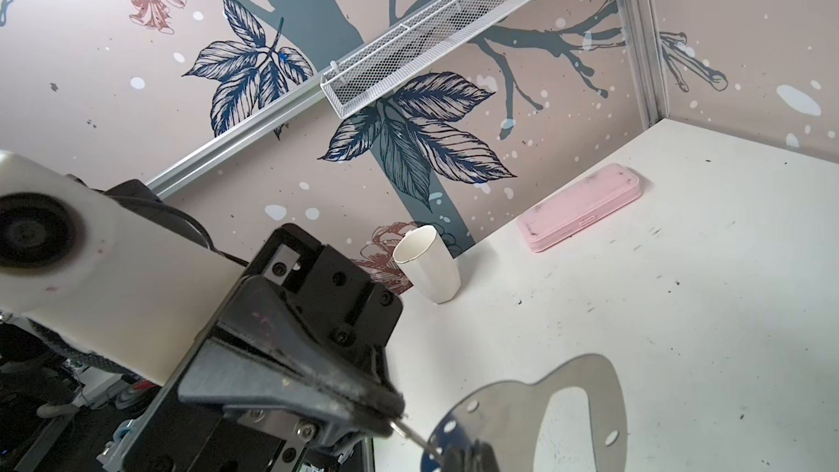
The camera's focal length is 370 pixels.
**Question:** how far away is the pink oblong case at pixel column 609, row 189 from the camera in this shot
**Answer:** around 0.616 m

